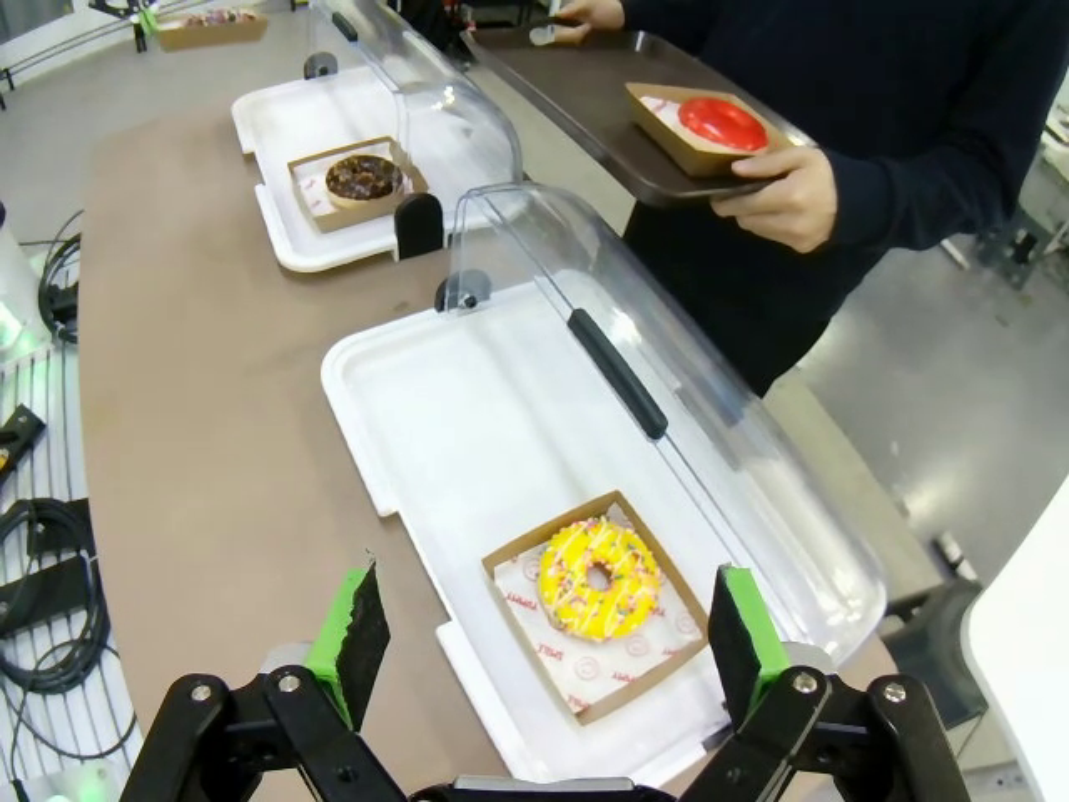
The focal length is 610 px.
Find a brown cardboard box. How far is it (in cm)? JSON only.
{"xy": [695, 154], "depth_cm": 40.5}
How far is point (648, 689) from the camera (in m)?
0.411
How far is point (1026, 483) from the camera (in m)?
1.790
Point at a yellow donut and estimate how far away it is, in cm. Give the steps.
Pixel: (585, 610)
Endpoints: (542, 556), (655, 605)
Apparent span = √((655 − 542)² + (605 − 556)²) = 123 px
True span ≈ 9.4 cm
Depth = focal length × true span / apparent span = 610 × 9.4 / 123 = 46.6 cm
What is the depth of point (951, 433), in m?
1.857
